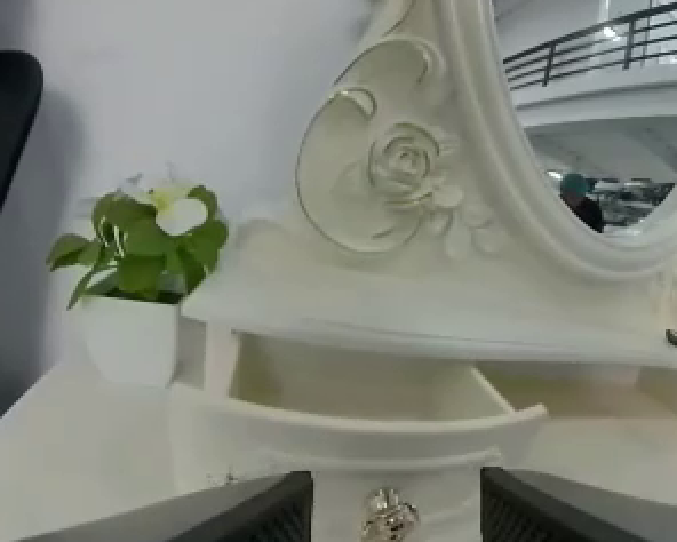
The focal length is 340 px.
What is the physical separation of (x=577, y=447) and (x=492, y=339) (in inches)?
6.87

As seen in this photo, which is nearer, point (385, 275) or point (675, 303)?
point (385, 275)

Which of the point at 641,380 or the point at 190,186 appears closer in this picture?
the point at 190,186

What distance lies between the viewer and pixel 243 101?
335 millimetres

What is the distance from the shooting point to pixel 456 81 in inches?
10.31

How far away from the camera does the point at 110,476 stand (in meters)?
0.154

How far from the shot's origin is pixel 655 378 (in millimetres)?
342

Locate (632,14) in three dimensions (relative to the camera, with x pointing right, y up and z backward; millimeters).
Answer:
(3315, 3184, -2704)

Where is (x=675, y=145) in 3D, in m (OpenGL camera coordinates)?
(3.622, 1.496, -2.634)

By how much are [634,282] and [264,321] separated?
443 mm

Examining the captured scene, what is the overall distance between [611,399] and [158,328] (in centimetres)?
47.6

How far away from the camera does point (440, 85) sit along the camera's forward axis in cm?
26.5

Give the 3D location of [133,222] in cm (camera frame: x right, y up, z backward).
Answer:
(-11.3, 2.7, -18.2)

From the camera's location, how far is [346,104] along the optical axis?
0.865 feet

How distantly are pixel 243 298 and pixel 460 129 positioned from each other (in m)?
0.230

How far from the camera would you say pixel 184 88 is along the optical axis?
0.329 metres

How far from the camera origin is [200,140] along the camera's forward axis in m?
0.343

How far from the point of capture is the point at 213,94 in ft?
1.093

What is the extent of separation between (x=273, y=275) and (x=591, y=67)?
4.950 m

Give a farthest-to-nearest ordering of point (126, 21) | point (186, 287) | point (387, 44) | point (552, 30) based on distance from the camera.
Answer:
1. point (552, 30)
2. point (126, 21)
3. point (387, 44)
4. point (186, 287)

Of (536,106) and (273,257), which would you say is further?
(536,106)

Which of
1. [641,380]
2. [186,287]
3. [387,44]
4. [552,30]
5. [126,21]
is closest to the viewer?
[186,287]

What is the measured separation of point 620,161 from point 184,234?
15.678ft
